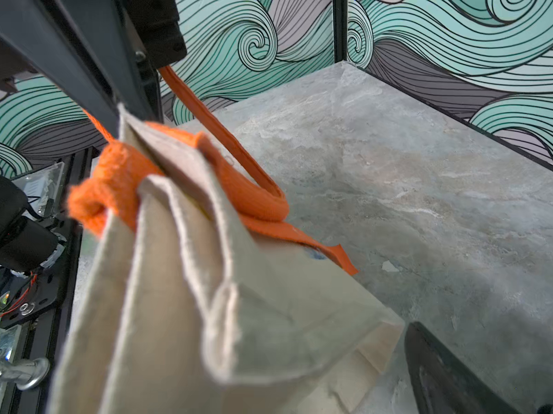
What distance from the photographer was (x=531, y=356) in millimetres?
204

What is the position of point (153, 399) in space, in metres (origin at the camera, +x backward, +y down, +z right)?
(-0.050, 0.036, -0.024)

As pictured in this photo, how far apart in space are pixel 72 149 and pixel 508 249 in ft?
2.960

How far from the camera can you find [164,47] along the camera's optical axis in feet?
0.515

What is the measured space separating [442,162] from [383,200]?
13.8 centimetres

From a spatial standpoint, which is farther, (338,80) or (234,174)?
(338,80)

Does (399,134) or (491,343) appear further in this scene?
(399,134)

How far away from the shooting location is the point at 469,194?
328 mm

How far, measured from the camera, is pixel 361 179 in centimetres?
39.3

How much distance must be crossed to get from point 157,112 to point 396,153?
410mm

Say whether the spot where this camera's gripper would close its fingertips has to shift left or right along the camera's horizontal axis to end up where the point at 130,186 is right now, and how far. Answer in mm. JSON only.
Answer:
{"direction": "left", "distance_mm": 54}

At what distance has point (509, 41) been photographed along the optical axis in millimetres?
339

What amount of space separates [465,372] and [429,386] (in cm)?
1.6

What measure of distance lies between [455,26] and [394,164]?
0.934ft

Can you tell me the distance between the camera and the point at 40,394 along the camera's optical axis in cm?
29.5

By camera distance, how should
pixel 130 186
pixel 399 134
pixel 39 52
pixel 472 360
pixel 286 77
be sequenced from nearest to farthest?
1. pixel 130 186
2. pixel 39 52
3. pixel 472 360
4. pixel 399 134
5. pixel 286 77

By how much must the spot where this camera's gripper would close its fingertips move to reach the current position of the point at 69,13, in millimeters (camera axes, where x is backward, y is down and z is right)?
(-6, -121, -92)

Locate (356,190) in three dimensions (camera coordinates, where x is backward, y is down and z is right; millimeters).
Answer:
(-380, -26, 138)

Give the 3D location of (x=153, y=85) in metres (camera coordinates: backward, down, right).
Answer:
(-0.124, -0.057, -0.060)

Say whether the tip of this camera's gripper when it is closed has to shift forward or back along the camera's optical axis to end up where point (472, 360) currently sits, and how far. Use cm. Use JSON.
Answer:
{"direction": "forward", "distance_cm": 12.0}

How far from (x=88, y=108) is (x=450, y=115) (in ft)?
1.972

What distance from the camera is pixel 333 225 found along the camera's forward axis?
34.7 cm

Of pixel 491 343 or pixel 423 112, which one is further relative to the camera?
pixel 423 112

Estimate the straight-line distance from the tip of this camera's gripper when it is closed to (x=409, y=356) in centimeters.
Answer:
4.1

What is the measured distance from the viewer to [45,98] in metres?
0.566

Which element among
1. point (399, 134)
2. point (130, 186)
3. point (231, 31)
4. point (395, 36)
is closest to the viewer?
point (130, 186)

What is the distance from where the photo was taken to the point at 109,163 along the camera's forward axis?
73 millimetres
